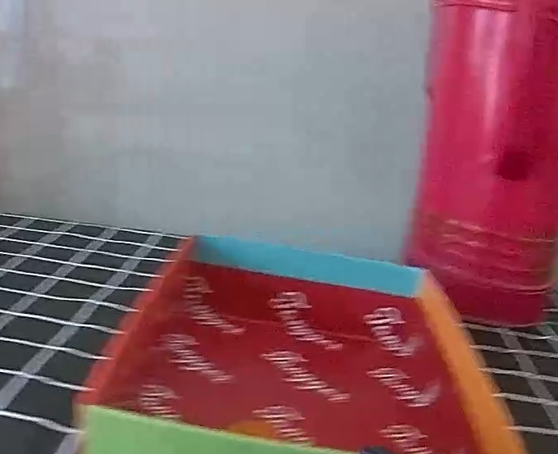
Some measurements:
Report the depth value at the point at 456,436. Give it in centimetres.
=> 28.5 cm.
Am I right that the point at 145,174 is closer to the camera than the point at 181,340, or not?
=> No.
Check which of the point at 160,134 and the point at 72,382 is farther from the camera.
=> The point at 160,134.
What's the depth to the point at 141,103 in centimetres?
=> 64.2 cm.
